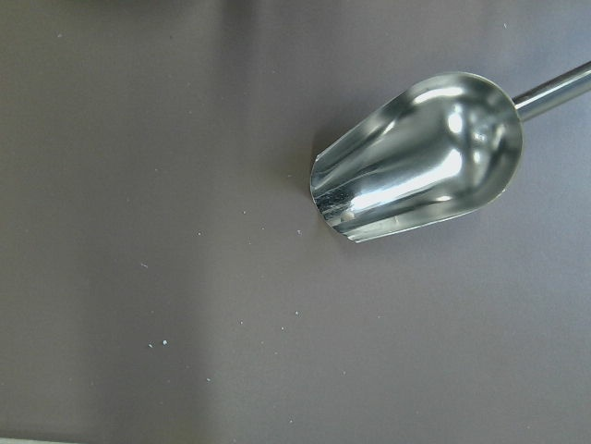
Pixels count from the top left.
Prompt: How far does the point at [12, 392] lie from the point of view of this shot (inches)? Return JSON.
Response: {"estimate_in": 12.4}

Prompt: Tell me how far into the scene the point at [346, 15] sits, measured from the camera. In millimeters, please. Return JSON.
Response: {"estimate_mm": 319}

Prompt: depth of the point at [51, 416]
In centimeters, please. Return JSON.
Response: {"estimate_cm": 31.9}

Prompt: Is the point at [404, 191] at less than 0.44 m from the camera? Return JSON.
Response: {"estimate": true}

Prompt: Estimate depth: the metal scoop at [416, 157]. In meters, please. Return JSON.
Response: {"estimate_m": 0.304}

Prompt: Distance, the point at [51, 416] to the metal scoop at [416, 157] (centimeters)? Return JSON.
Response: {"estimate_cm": 33.1}

